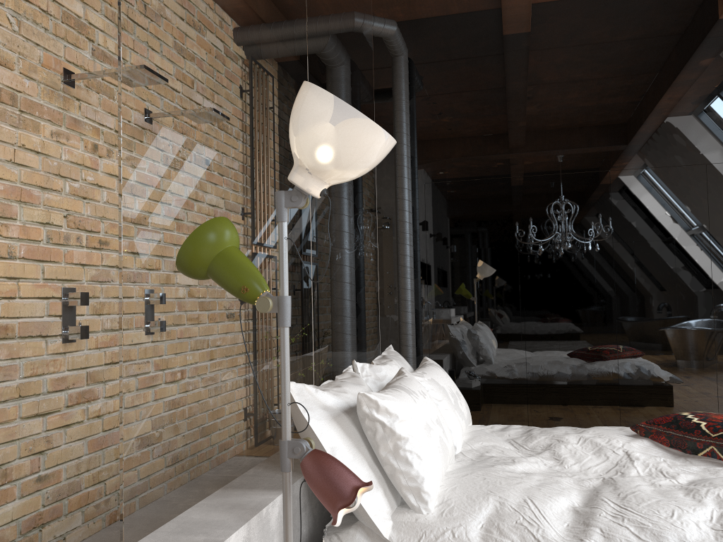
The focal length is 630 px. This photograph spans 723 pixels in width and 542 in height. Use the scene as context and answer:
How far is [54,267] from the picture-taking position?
273cm

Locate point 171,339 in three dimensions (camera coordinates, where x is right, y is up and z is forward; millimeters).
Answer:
(-508, -184, 1678)

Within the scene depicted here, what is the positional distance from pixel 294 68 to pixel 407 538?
192cm

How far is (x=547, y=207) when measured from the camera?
4.83 metres

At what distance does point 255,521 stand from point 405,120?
377 centimetres

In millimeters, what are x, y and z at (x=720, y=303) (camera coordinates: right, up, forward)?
(2588, -232, 4513)

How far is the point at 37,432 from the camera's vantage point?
2.60m

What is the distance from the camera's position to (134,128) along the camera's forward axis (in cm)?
154

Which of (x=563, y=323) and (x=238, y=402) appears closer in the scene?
(x=238, y=402)

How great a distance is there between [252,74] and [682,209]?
362 centimetres

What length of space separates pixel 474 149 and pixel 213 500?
3809mm

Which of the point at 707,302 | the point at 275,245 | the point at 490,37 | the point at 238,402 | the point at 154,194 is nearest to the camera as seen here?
the point at 154,194

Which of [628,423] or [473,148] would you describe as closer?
[628,423]

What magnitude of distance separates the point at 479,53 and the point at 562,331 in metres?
2.29

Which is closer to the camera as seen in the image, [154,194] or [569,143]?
[154,194]

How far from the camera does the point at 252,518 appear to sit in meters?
1.65

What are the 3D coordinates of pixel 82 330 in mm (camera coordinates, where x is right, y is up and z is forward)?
(-1233, -264, 2772)

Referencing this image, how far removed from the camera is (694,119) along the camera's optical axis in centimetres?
460

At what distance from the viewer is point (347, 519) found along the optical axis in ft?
6.72

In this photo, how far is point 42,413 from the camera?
2644mm

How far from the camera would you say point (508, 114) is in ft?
16.2

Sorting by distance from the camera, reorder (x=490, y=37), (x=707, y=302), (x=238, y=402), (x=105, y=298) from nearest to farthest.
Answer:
1. (x=238, y=402)
2. (x=105, y=298)
3. (x=707, y=302)
4. (x=490, y=37)

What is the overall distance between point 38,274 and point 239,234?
1.10 meters
